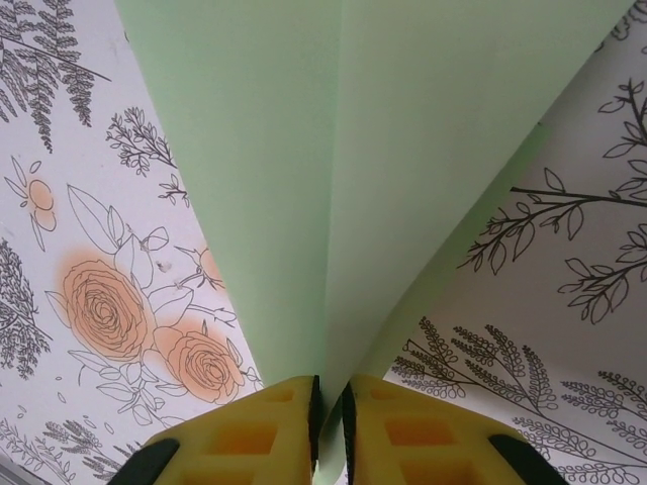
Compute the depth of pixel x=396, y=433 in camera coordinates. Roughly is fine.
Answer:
Approx. 7cm
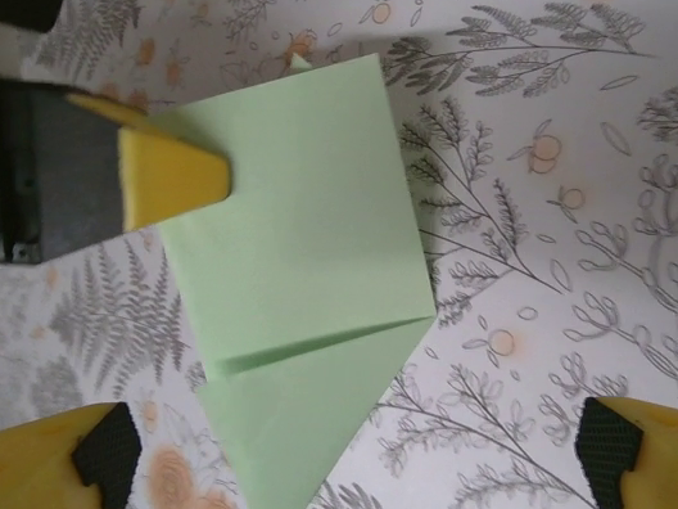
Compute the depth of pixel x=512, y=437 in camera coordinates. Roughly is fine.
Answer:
Approx. 17cm
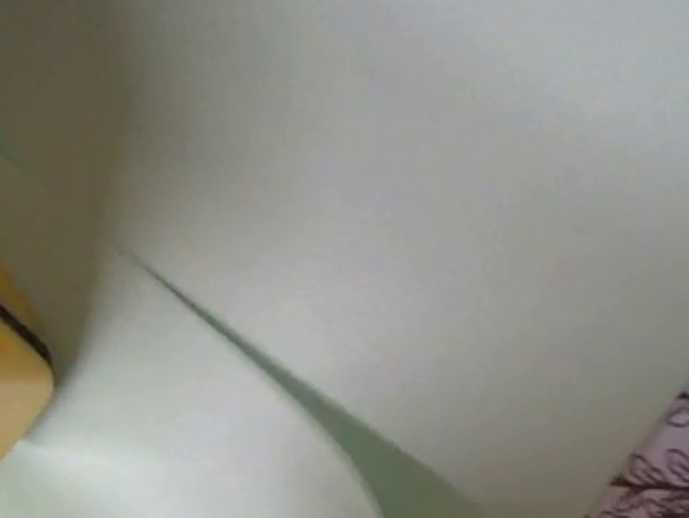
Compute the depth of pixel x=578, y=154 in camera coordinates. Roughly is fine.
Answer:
Approx. 9cm
